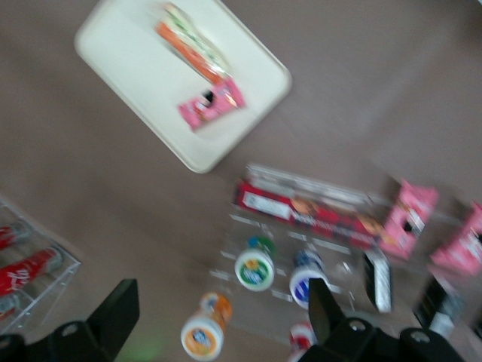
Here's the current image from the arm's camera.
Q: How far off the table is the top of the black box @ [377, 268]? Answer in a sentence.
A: Its top is 14.4 centimetres up.
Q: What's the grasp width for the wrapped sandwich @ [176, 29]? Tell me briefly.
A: 5.5 centimetres wide.
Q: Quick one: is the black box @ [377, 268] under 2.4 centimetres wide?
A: No
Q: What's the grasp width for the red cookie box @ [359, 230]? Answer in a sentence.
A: I'd estimate 4.7 centimetres.
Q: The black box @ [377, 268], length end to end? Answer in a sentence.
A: It measures roughly 9.1 centimetres.
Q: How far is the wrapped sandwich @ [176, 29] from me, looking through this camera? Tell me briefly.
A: About 55.3 centimetres from the camera.
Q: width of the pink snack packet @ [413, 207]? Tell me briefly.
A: About 5.6 centimetres.
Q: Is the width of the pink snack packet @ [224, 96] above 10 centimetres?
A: No
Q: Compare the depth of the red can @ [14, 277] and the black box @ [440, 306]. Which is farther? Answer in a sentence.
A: That's the red can.
